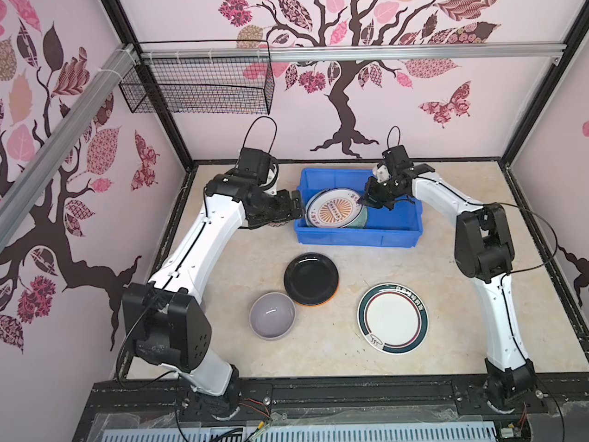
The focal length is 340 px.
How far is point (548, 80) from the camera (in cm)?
100.2
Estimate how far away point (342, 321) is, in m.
0.876
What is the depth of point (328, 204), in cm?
106.9
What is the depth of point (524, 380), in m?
0.661
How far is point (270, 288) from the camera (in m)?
0.929
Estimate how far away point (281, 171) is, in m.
1.206
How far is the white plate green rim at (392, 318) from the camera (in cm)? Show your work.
True span ≈ 19.1 cm
Endpoints: (366, 344), (418, 292)
Apparent span = √((418 - 366)² + (344 - 292)²) = 74 px
Depth = focal length × true span / apparent span = 340 × 19.1 / 74 = 87.8 cm
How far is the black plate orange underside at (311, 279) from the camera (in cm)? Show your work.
True span ≈ 15.6 cm
Endpoints: (291, 259), (331, 299)
Apparent span = √((331 - 291)² + (299 - 259)²) = 57 px
Depth = focal length × true span / apparent span = 340 × 15.6 / 57 = 93.1 cm
